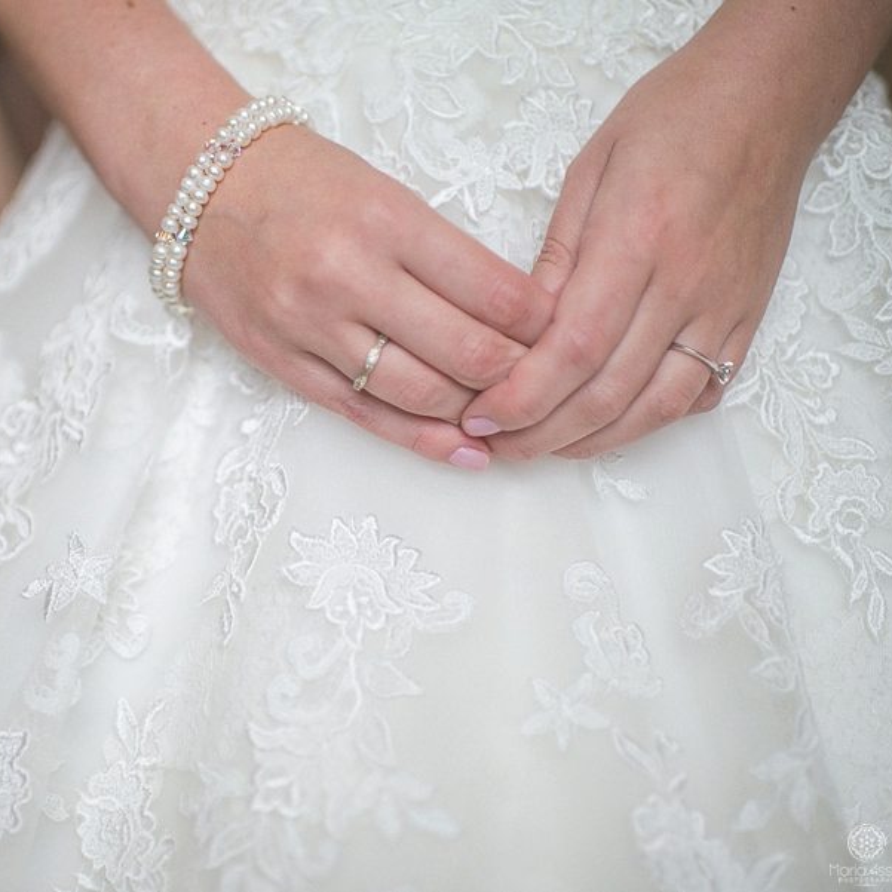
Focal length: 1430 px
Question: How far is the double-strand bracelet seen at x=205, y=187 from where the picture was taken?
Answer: approx. 37.8 centimeters

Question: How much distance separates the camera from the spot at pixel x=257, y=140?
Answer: approx. 37.6 centimeters

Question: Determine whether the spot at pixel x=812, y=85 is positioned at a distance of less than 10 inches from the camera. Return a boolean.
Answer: false

